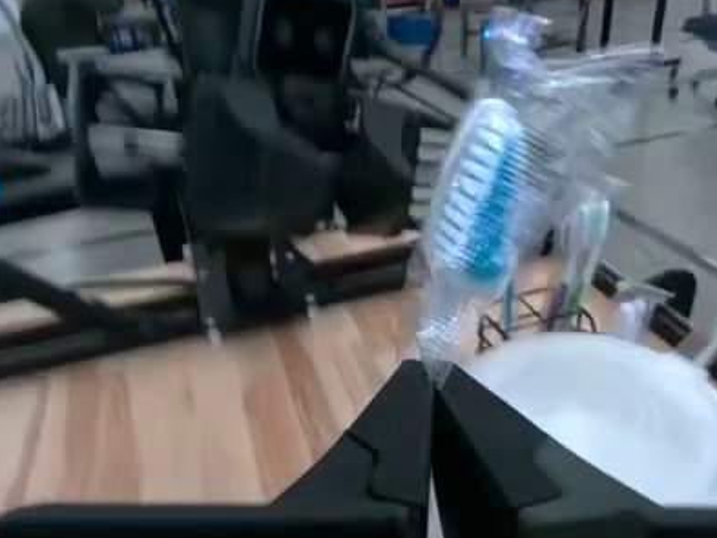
What's the depth to the spot at (230,354), in metres?
0.604
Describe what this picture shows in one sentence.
A black gripper holds a blue and white brush in clear plastic wrapping above a wooden table, with a round white object, a wire rack and black robotic equipment nearby.
How far does the camera sit from the spot at (564,391), in metres?
0.212
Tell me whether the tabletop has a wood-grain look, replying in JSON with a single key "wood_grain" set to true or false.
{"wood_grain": true}
Which one is farther, camera-wise: the brush at pixel (478,199) or the spot at (705,75)?
spot at (705,75)
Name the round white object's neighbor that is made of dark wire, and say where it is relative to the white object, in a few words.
A dark wire rack, behind the white object
